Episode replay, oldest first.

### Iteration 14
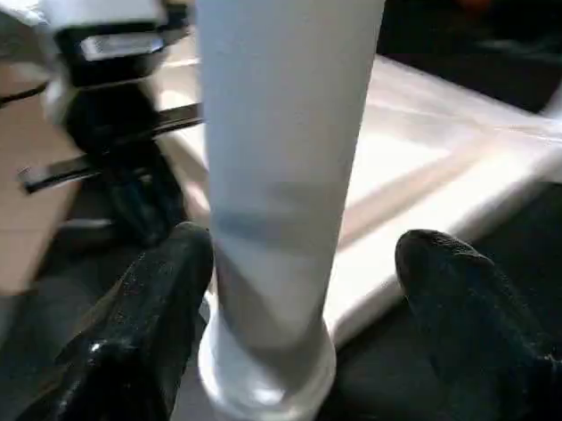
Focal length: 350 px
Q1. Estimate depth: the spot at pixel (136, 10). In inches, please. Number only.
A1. 6.3


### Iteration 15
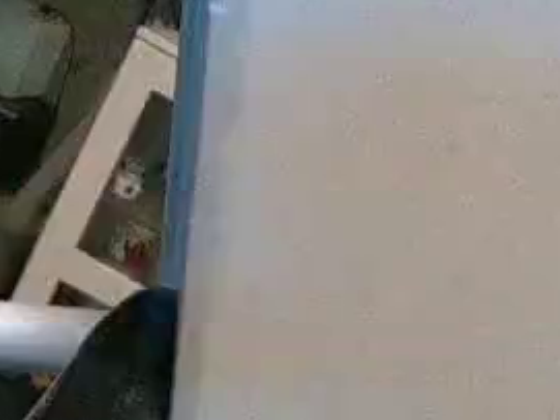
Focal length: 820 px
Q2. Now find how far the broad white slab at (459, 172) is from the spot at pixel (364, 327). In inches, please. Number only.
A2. 0.6

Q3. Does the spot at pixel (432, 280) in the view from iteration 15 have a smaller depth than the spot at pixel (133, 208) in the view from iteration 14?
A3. yep


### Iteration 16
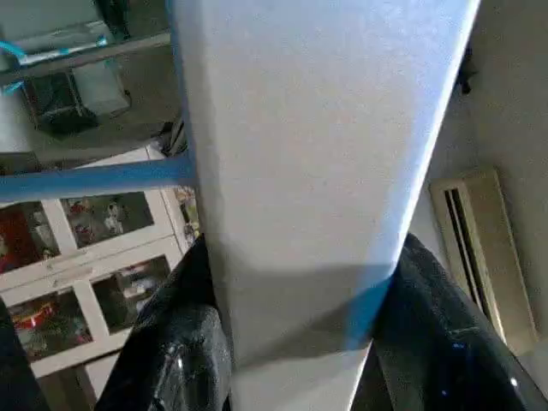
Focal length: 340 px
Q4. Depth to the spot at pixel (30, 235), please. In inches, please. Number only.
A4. 42.3

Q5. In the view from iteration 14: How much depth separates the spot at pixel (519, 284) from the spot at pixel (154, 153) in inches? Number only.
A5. 2.0

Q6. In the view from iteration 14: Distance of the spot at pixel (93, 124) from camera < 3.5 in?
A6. nope

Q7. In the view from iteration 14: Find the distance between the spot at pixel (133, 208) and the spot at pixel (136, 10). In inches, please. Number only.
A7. 4.1

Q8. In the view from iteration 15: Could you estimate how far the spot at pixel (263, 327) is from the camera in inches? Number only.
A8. 2.9

